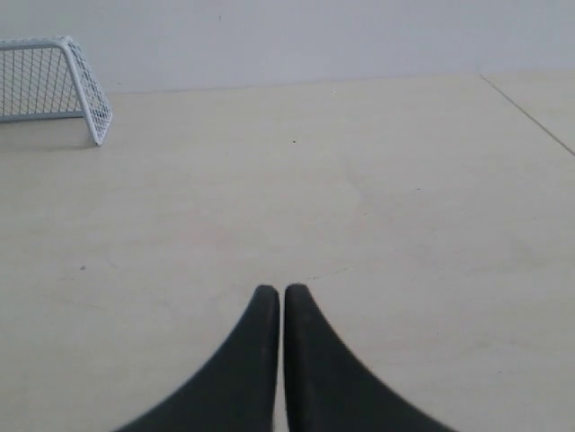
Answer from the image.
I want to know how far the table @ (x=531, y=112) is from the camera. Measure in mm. 581 mm
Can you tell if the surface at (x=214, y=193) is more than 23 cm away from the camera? Yep
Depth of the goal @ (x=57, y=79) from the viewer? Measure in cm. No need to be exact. 59 cm
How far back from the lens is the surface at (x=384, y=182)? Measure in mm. 461 mm
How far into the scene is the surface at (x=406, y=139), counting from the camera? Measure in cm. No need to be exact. 53 cm
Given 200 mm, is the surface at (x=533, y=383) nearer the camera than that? Nope
